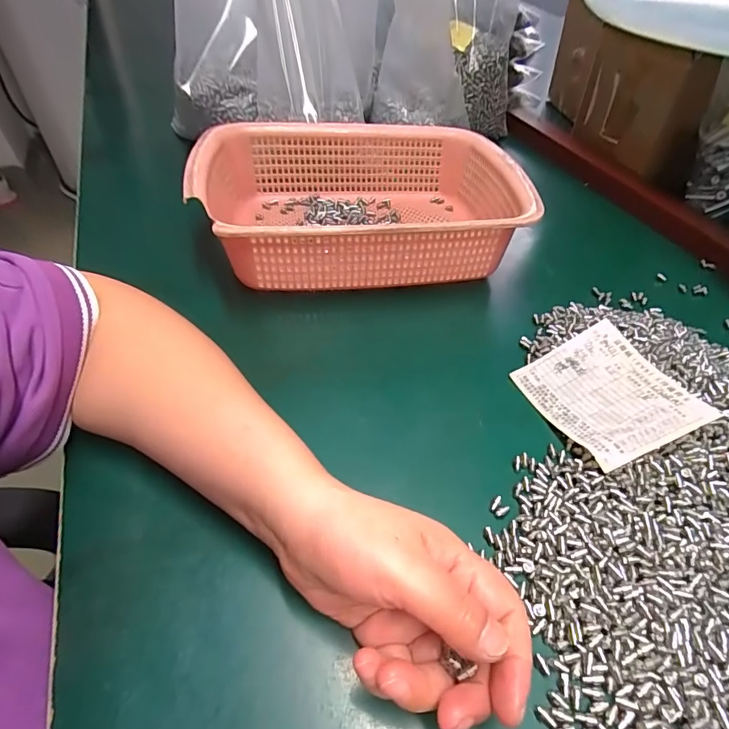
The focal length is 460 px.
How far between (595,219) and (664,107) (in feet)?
0.439

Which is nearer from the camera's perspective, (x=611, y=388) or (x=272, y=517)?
(x=272, y=517)

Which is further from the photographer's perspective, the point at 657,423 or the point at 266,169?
the point at 266,169

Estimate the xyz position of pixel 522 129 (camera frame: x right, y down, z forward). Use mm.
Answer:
(249, -363, 725)

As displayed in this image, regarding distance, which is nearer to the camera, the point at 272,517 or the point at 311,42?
the point at 272,517

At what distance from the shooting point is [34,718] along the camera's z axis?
0.200m

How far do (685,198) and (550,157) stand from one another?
19.1 cm

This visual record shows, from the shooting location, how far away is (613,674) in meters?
0.200

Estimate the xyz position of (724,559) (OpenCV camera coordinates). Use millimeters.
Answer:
(205, 111, 236)

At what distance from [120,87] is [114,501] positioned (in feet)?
7.568

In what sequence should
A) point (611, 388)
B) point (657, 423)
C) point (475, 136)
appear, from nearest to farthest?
point (657, 423) < point (611, 388) < point (475, 136)

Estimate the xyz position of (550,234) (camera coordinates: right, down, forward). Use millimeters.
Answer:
(263, -181, 637)

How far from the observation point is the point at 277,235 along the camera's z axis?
1.169 ft

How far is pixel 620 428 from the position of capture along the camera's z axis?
0.287 m

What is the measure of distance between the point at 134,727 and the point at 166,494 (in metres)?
0.116

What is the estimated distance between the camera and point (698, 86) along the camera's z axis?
0.487 m

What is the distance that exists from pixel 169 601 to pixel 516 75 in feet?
2.790

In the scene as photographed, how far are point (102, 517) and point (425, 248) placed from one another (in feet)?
0.977

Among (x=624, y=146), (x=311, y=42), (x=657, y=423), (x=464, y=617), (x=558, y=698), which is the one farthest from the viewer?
(x=311, y=42)

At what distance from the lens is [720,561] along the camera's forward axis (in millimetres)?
235

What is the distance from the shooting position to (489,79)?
633 mm

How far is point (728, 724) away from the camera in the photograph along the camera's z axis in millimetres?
182

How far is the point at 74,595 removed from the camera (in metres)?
0.231
